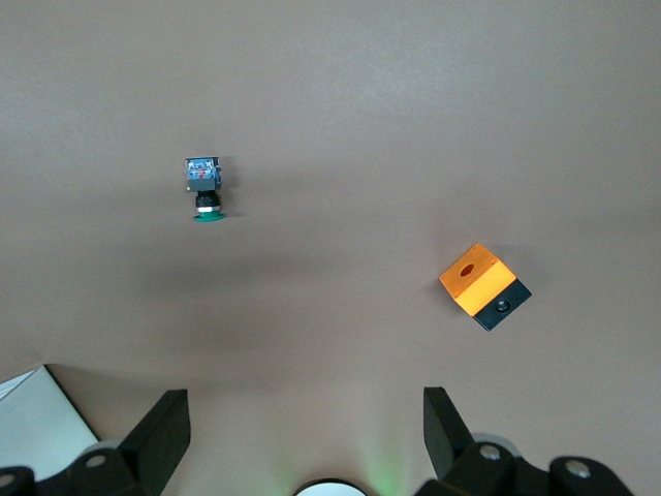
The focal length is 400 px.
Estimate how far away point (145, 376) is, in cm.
59.3
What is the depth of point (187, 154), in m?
0.50
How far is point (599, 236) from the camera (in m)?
0.53
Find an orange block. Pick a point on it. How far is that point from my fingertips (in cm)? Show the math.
Where the fingertips would meet: pixel (306, 395), depth ≈ 16.4 cm
Orange block: pixel (478, 276), depth ≈ 47.8 cm
Forward = object depth − fingertip depth = 47.8 − 16.4 = 31.4 cm
Right of the fingertips ≈ 18.5 cm
Down from the fingertips ≈ -2.8 cm
Total distance = √(forward² + right² + down²) = √(31.4² + 18.5² + (-2.8)²) = 36.6 cm
